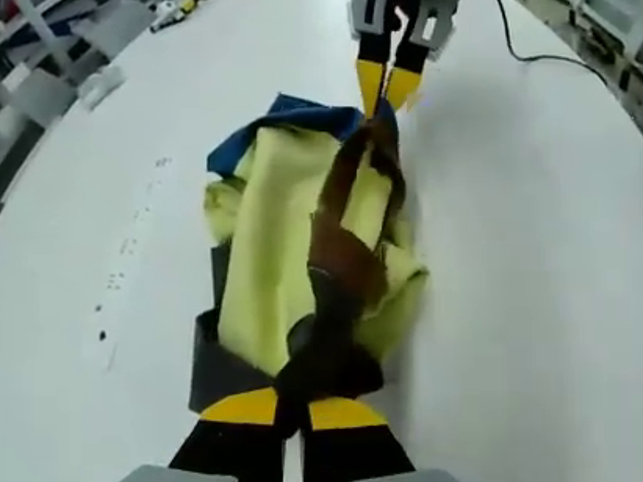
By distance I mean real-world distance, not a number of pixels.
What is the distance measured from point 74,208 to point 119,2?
3.087 metres

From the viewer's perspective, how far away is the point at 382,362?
0.200 metres

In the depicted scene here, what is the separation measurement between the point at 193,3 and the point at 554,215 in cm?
115.5

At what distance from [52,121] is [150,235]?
5.934ft

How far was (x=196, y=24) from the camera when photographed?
766 mm

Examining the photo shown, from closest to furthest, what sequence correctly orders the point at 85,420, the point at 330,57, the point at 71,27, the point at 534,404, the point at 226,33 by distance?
1. the point at 534,404
2. the point at 85,420
3. the point at 330,57
4. the point at 226,33
5. the point at 71,27

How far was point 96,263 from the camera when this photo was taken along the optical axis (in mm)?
315

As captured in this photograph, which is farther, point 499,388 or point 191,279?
point 191,279

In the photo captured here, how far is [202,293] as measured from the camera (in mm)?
260

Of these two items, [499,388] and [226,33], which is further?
[226,33]

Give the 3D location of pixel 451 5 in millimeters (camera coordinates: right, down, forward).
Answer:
(100, -171, 185)

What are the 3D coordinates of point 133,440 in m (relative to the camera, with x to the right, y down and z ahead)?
(-0.145, 0.161, 0.198)

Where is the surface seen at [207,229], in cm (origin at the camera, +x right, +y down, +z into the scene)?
(-10.7, -1.1, 29.8)

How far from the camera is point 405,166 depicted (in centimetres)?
28.2

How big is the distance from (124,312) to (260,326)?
0.197 meters

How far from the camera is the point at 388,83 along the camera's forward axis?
0.716 feet

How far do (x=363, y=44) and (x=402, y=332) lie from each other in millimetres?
203

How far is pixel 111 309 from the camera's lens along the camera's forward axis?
0.274m

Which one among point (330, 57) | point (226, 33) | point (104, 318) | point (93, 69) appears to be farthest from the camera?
point (93, 69)

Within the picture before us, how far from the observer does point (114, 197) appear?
37.4 cm

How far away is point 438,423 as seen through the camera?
0.560 ft

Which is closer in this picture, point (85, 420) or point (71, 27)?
point (85, 420)

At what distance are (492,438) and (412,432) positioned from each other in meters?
0.052
